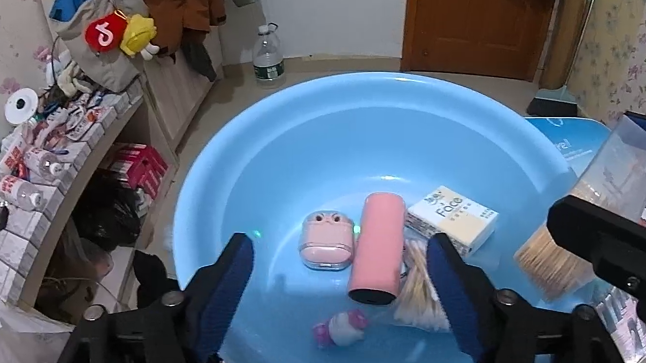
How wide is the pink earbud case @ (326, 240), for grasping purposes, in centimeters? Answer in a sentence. The breadth of the pink earbud case @ (326, 240) is about 4.0 cm.
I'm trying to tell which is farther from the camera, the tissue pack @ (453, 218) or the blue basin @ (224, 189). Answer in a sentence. Given the tissue pack @ (453, 218) and the blue basin @ (224, 189), the farther one from the lens is the tissue pack.
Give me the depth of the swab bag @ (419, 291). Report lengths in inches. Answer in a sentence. The swab bag @ (419, 291) appears at a camera distance of 6.9 in.
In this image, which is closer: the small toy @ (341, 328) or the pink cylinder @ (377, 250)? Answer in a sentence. Checking the small toy @ (341, 328) against the pink cylinder @ (377, 250), the one with less depth is the small toy.
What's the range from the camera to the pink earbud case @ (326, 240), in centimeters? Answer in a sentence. The pink earbud case @ (326, 240) lies at roughly 21.1 cm from the camera.
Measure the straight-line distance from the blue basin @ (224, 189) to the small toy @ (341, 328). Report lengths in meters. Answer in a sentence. The estimated distance from the small toy @ (341, 328) to the blue basin @ (224, 189) is 0.119 m.
